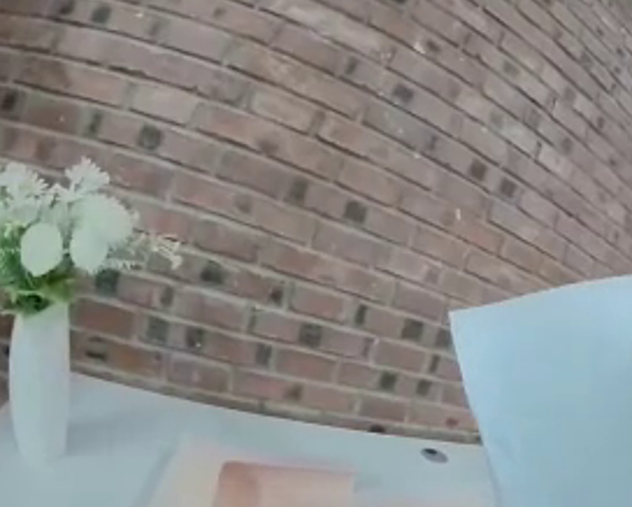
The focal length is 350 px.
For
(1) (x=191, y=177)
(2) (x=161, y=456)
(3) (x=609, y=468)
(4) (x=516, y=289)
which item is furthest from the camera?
(4) (x=516, y=289)

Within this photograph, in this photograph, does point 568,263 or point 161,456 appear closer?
point 161,456

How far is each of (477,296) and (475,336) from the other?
50.3 centimetres

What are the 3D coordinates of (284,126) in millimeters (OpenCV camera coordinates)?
(-60, -215, 644)

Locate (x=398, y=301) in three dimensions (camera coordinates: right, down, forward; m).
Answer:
(0.156, 0.091, 0.679)

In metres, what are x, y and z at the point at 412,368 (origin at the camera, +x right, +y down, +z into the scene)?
(0.189, 0.236, 0.688)

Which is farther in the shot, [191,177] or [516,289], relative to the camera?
[516,289]

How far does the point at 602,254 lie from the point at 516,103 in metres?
0.459

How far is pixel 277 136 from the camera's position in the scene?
0.644 m

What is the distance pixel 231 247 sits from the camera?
64.8 cm

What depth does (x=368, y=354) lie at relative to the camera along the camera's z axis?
67.8cm

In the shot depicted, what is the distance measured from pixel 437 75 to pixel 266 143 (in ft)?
1.133

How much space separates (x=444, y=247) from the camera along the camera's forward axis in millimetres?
682

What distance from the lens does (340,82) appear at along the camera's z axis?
0.649m

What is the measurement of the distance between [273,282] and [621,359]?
1.832 feet

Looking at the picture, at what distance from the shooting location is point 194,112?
0.631 metres

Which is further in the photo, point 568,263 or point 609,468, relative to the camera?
point 568,263

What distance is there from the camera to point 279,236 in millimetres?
653

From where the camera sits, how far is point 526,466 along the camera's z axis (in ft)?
0.549

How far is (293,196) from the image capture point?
2.141 feet

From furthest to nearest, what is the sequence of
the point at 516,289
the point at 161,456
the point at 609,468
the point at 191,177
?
the point at 516,289
the point at 191,177
the point at 161,456
the point at 609,468

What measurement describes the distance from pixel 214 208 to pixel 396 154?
1.077ft

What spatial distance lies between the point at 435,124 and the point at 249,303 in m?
0.477
